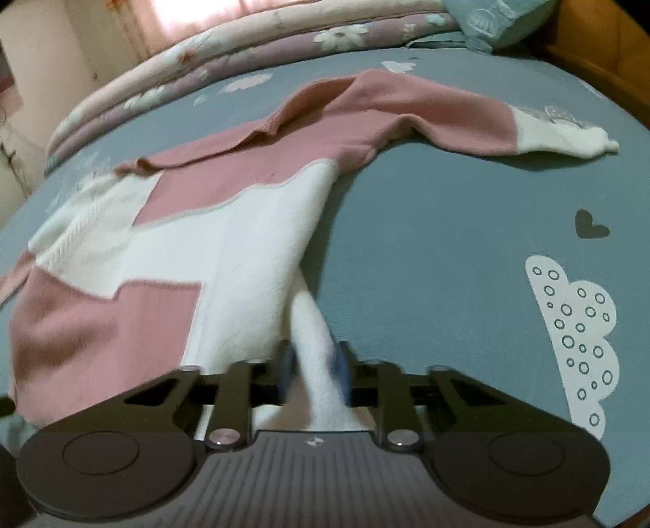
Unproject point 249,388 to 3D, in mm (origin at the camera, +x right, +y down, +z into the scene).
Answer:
(-18, 30, 78)

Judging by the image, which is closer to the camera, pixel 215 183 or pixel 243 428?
pixel 243 428

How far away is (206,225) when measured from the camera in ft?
0.829

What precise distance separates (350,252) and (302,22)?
34.92 inches

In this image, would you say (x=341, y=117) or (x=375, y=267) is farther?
(x=341, y=117)

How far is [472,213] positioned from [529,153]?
0.443 feet

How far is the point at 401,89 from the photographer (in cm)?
29.0

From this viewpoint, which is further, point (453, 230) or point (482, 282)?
point (453, 230)

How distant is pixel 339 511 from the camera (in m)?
0.038

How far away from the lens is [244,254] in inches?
7.23

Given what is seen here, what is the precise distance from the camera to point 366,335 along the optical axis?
16.6 cm

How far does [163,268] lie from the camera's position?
23.0cm

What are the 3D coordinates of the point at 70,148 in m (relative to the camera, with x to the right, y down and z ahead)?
(-1.059, -0.568, 0.890)

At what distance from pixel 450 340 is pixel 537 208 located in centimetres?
14.4

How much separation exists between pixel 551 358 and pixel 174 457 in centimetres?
17.8

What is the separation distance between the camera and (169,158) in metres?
0.371

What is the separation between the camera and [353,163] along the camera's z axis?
10.27 inches

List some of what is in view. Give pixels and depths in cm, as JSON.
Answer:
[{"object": "sweater", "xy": [202, 243], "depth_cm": 23.7}]
